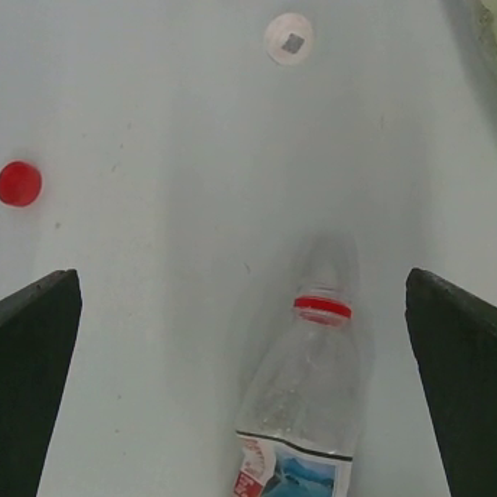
Prompt: Of the small round white plastic cap at (x=288, y=36) and the red cap at (x=18, y=185), which would the gripper's fingertips have to travel farther to reach?
(A) the red cap (B) the small round white plastic cap
Response: (A)

Prompt: Considering only the image's vertical axis, to reach the small round white plastic cap at (x=288, y=36), which way does the black strip at (x=340, y=458) need to move?
(A) up (B) down
Response: (A)

Prompt: What lateral direction should the gripper take to retreat from the black strip at (x=340, y=458)?
(A) left (B) right
Response: (A)

Prompt: Is the black strip at (x=340, y=458) farther from or closer to the camera than the red cap at (x=18, y=185)? State which.
(A) farther (B) closer
Response: (B)

